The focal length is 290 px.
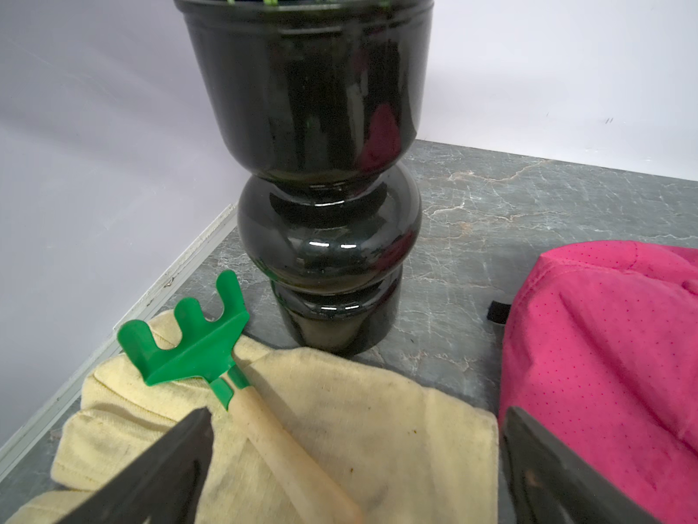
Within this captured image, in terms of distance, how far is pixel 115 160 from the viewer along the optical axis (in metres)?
0.247

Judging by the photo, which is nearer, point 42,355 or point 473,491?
point 473,491

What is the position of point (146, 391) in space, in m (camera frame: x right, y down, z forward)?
(-0.130, 0.078, 0.191)

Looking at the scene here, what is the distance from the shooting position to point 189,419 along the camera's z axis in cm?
8.7

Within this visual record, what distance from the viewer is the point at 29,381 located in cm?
21.3

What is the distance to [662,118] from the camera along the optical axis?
330 millimetres

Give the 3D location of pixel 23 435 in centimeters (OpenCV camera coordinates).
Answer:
(-21.1, 10.5, 19.3)

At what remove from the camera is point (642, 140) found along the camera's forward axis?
1.139 feet

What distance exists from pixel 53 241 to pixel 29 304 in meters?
0.044

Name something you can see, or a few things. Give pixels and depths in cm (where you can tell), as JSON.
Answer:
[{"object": "green toy rake", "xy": [196, 336], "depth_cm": 20.4}, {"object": "pink cap", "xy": [634, 362], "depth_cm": 14.1}, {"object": "cream cloth", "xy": [404, 435], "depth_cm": 16.9}, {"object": "black vase", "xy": [322, 181]}]

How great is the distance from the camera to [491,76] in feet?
1.200

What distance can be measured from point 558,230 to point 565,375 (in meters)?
0.176

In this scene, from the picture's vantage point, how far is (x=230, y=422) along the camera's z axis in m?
0.176

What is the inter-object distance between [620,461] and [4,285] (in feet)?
1.255

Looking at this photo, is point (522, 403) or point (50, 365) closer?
point (522, 403)

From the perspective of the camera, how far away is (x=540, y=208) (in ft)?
1.008

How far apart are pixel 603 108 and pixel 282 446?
0.465 meters

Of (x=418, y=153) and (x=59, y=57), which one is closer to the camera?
(x=59, y=57)
